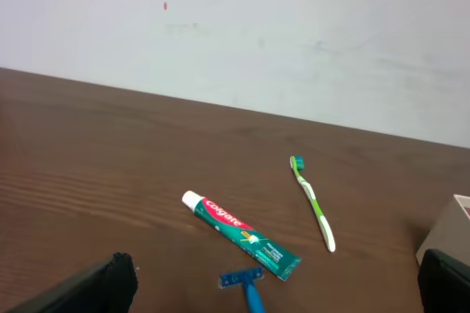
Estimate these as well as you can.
**Which is nearer to the fingertips of the gripper, the blue razor at column 250, row 294 or the toothpaste tube at column 239, row 235?**
The blue razor.

**In a straight line, how far is the green toothbrush at column 313, row 202 from the fingertips (centimetres)? Round it.**
29 cm.

